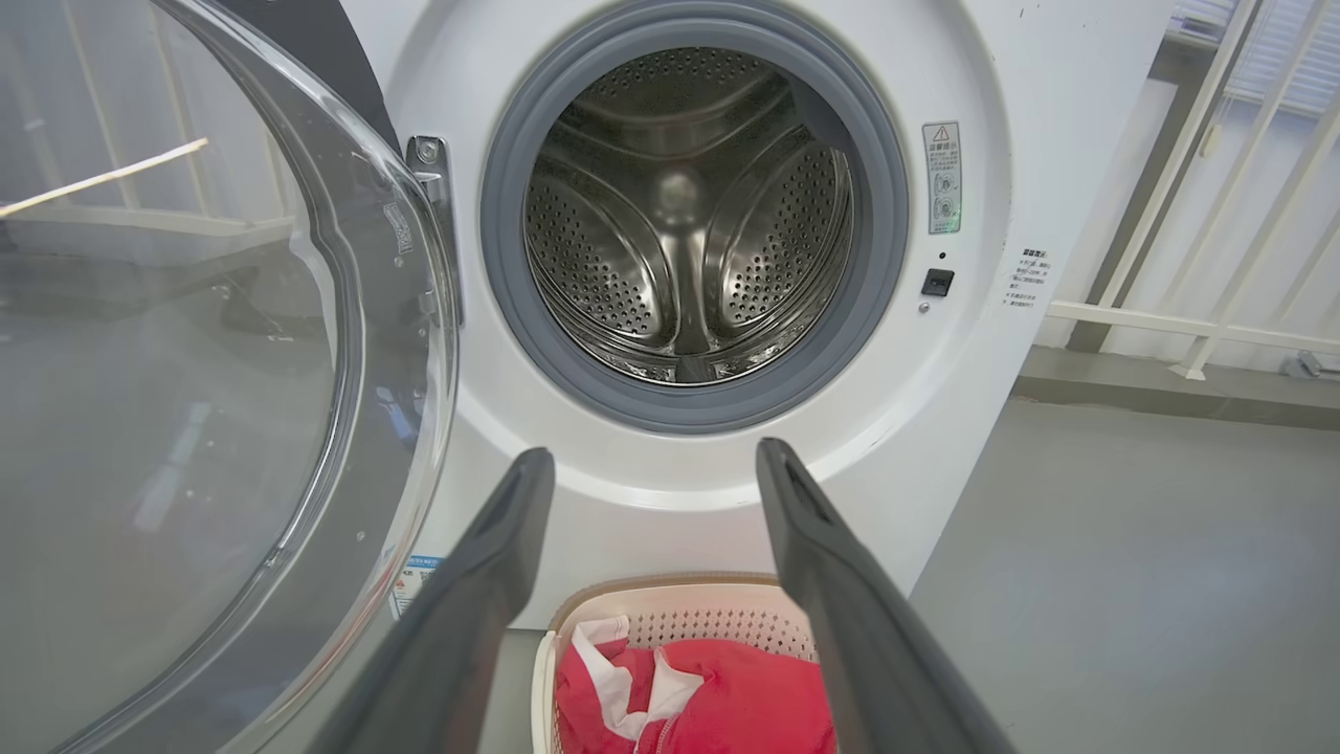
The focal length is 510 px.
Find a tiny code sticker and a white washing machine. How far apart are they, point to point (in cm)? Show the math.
Tiny code sticker: pixel (1030, 270), depth ≈ 37.3 cm
White washing machine: pixel (630, 234), depth ≈ 66.0 cm
Difference in the image plane ≈ 33.4 cm
Depth difference = 66.0 − 37.3 = 28.7 cm
Total distance = √(difference in the image plane² + depth difference²) = √(33.4² + 28.7²) = 44.0 cm
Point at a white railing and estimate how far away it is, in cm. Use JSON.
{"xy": [1211, 328], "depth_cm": 111.8}
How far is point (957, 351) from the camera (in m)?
0.405
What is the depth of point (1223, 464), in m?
1.019
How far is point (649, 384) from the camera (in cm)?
46.4
